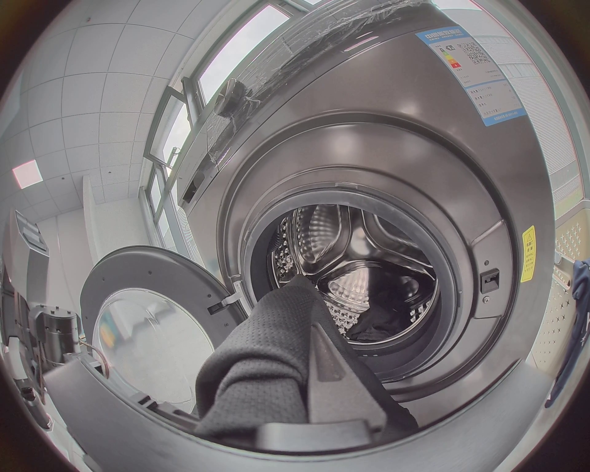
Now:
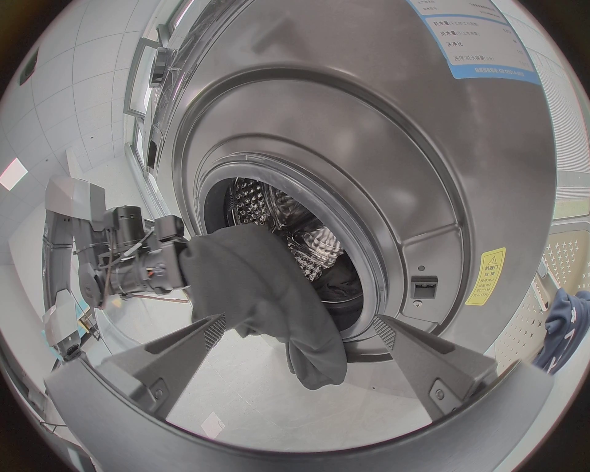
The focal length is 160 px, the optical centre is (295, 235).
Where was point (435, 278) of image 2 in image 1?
[496, 269]
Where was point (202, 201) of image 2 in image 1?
[257, 234]
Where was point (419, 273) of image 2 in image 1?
[485, 269]
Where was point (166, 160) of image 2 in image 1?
[217, 192]
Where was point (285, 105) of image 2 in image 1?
[378, 142]
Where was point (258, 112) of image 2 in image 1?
[352, 146]
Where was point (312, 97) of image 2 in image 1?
[402, 138]
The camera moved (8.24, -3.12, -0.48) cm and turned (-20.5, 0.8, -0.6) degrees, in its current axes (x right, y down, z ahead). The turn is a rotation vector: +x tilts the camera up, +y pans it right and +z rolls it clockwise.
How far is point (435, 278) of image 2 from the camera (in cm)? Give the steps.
Match in image 1: (496, 269)
Lens distortion: too large to triangulate
Depth ≈ 9.6 cm
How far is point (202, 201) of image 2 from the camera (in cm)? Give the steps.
Match in image 1: (257, 234)
Lens distortion: too large to triangulate
Depth ≈ 21.9 cm
